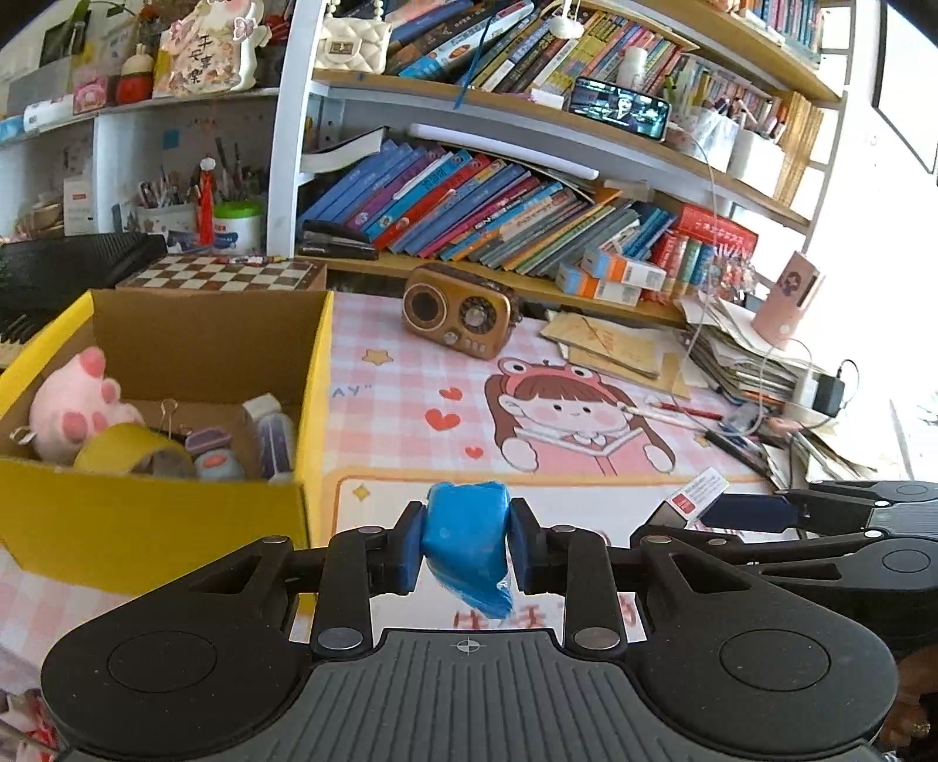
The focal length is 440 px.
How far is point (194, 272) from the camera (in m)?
0.494
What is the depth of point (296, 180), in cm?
52.8
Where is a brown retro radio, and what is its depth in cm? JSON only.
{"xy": [461, 320], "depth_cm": 51.3}
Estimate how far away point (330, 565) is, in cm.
8.2
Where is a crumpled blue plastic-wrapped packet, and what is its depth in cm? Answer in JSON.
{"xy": [468, 546], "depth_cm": 12.7}
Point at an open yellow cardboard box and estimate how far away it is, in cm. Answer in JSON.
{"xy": [159, 516], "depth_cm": 15.9}
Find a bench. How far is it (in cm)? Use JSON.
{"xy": [411, 411], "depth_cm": 42.1}
